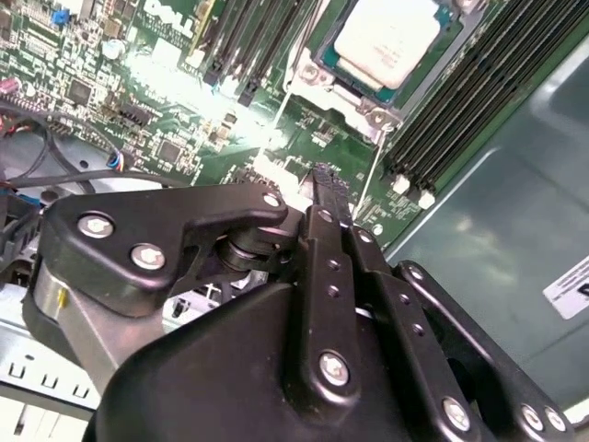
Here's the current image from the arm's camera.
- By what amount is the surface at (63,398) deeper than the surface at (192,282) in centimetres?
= 12.7
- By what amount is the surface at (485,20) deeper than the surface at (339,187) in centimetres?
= 2.7
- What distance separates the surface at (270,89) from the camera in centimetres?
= 20.6
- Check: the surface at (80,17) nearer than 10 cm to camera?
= No
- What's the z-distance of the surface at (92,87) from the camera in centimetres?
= 20.7
